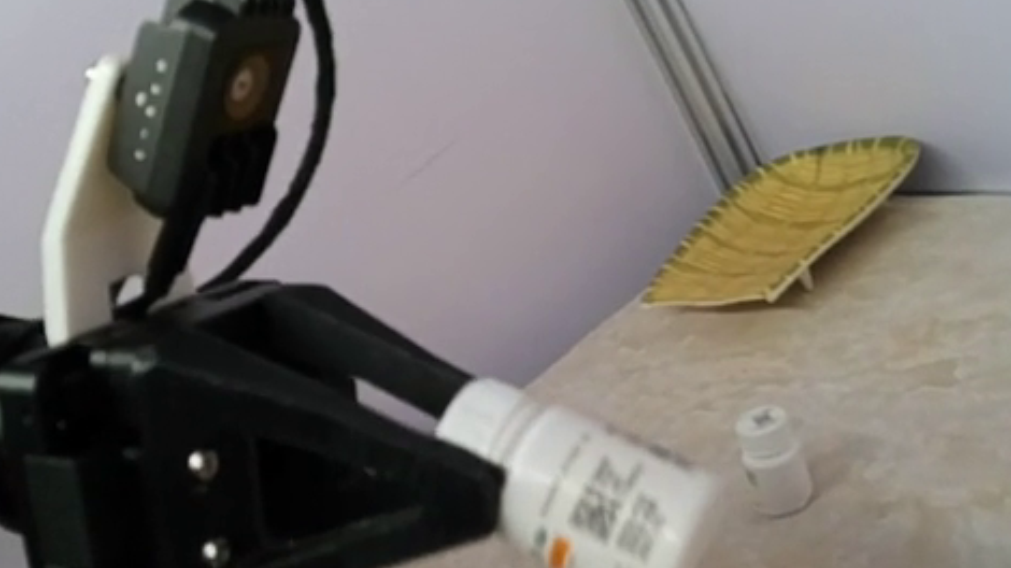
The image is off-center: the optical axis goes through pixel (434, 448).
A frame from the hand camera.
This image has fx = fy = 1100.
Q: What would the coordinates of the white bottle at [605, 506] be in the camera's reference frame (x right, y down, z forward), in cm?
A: (3.4, 1.2, 21.7)
